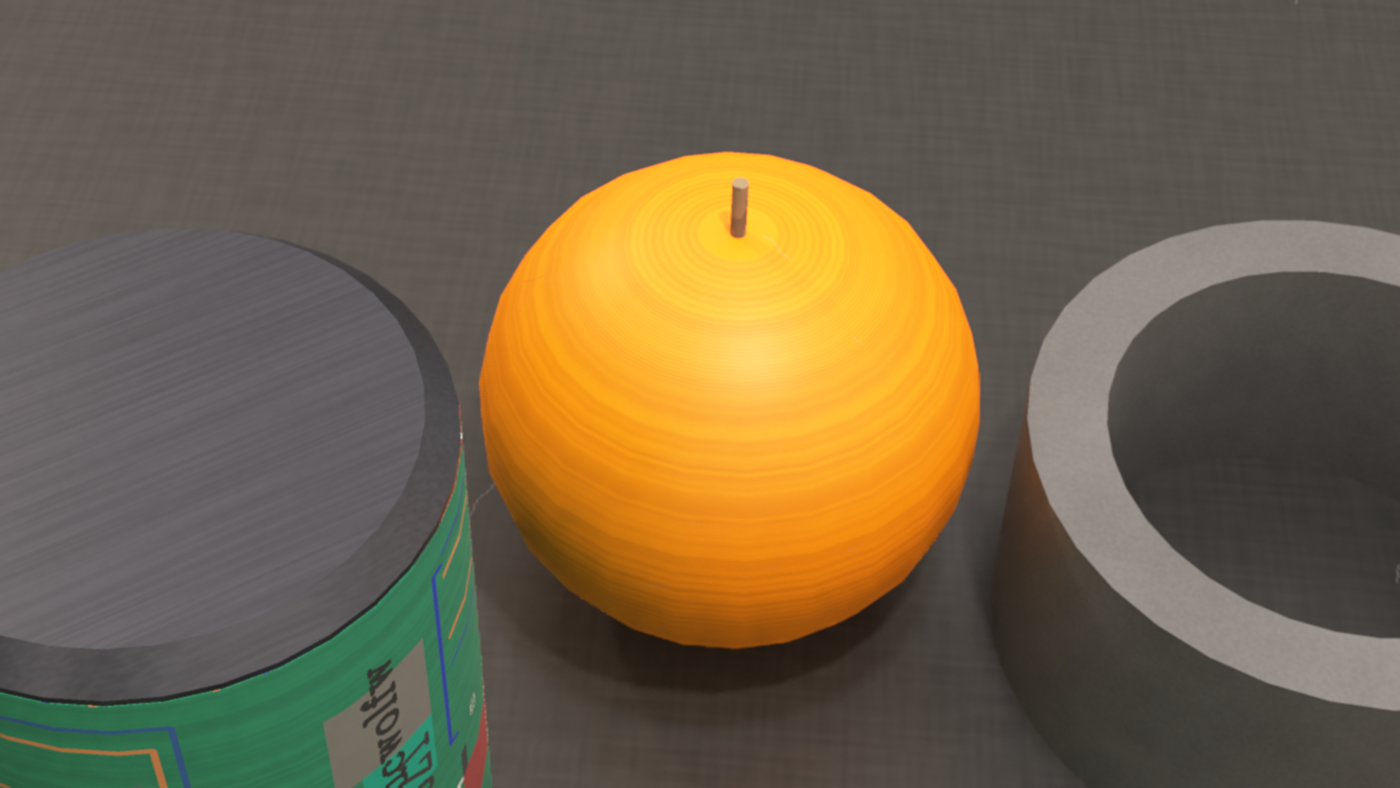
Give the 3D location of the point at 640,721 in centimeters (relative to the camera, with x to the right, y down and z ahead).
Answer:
(-1.0, 5.4, 36.5)

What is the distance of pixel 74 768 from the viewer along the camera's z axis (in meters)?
0.249

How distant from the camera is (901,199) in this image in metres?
0.451

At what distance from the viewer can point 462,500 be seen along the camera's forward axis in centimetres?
26.9

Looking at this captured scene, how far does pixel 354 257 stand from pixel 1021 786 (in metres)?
0.170

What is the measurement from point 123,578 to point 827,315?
0.122 meters

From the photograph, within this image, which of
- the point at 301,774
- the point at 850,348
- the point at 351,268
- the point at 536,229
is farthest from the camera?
the point at 536,229

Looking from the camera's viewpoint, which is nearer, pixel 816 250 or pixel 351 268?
pixel 351 268

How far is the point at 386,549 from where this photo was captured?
0.251m

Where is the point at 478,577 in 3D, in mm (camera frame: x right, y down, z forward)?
(-39, 32, 384)

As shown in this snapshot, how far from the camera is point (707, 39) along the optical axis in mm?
484

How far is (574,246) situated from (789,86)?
145 mm

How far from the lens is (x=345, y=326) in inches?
10.69

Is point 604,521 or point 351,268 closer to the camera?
point 351,268

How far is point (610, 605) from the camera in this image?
13.66 inches

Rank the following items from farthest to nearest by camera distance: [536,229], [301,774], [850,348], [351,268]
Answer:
[536,229] → [850,348] → [351,268] → [301,774]

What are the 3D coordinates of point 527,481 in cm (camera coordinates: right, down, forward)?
(-2.7, 1.4, 34.0)

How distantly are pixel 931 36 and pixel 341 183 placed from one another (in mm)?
135

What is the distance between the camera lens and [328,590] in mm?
246

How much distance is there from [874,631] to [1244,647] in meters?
0.077

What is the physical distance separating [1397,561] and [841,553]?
0.385 feet

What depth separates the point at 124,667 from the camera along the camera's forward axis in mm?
239

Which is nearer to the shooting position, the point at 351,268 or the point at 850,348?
the point at 351,268
